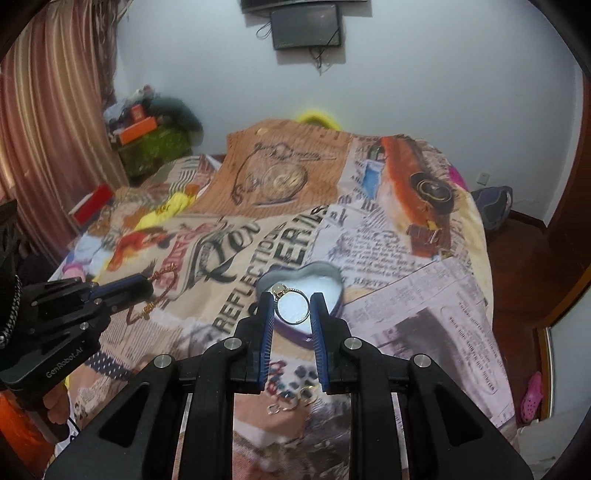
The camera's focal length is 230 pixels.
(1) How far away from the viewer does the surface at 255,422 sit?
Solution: 15.8 cm
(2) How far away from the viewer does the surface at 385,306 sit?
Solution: 25.2 cm
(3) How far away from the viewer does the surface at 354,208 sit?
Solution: 44.8 cm
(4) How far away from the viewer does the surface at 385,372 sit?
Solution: 6.2 cm
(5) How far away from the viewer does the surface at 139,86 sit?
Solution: 131.9 cm
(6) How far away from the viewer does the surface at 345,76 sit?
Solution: 103.1 cm
